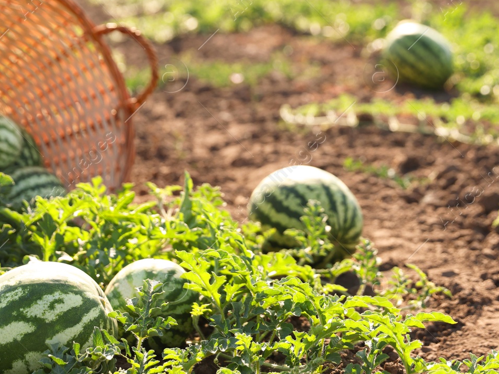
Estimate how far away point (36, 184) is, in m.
3.50
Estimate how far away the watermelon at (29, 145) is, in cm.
382.0
